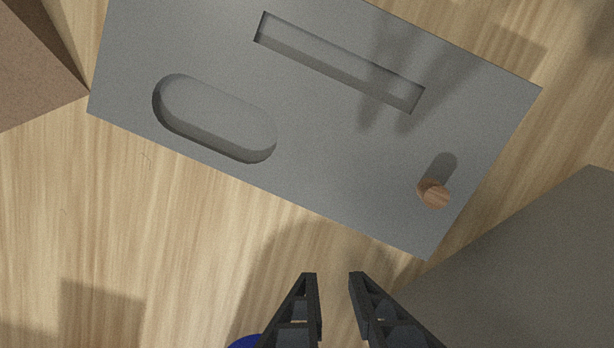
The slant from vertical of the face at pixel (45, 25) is 0 deg.
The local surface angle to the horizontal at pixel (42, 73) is 27 deg.
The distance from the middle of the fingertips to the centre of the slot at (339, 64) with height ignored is 0.073 meters.
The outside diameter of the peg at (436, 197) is 0.011 meters.
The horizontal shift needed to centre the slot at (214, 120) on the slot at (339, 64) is 0.060 meters.
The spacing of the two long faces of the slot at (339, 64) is 0.012 meters.
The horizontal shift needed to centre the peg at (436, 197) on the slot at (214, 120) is 0.102 meters.
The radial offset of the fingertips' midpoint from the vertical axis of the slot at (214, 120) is 0.072 meters.
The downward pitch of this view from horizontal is 73 deg.
